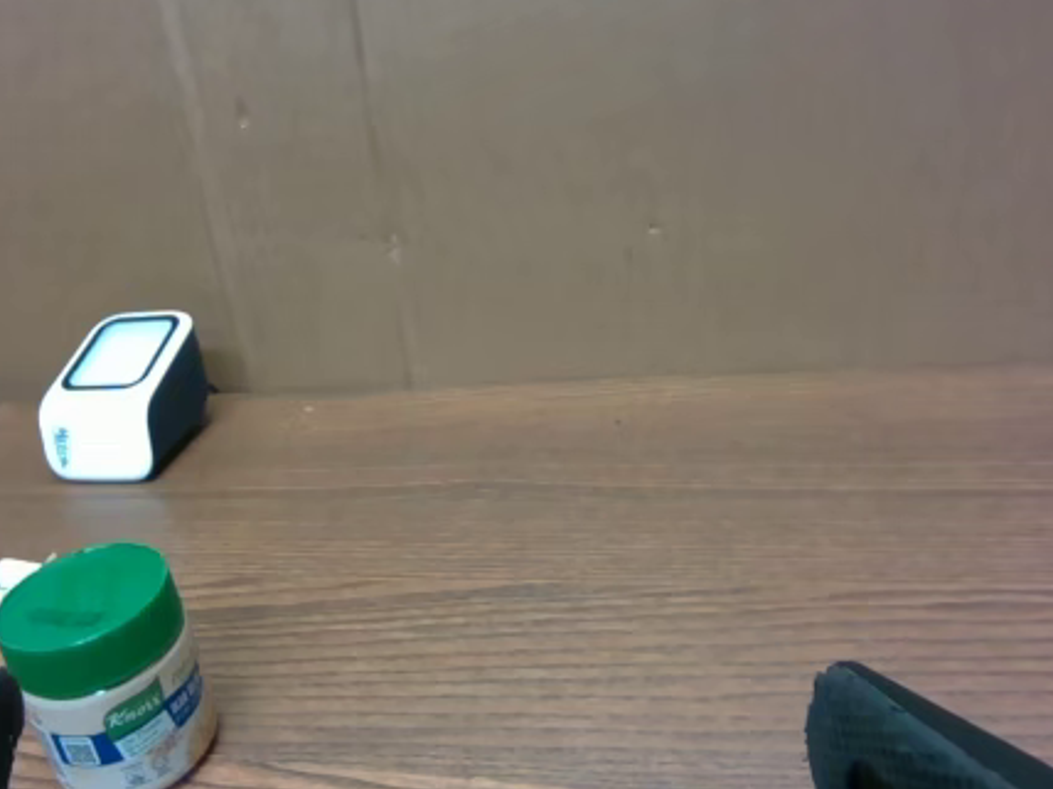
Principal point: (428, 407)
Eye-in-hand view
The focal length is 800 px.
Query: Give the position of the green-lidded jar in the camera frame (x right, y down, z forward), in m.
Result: (-0.124, 0.079, 0.290)
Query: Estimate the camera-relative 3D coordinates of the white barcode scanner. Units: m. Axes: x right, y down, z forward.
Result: (-0.214, 0.005, 0.556)
